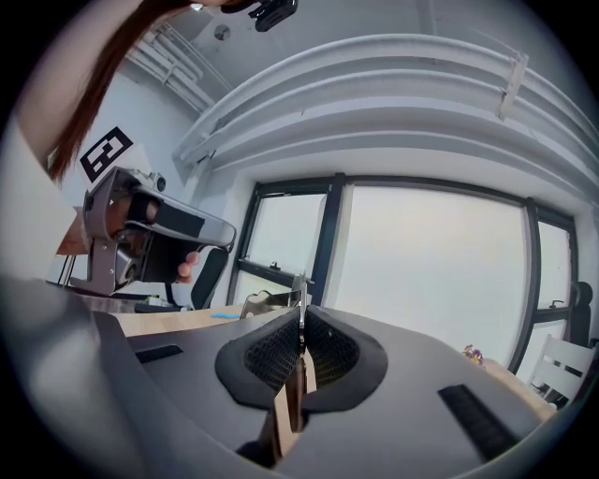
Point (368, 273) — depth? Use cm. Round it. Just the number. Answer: 89
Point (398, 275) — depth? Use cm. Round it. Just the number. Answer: 79
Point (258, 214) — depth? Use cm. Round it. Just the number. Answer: 141
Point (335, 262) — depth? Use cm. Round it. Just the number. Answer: 100
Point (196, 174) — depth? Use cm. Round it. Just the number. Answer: 132
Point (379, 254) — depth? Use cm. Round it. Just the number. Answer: 88
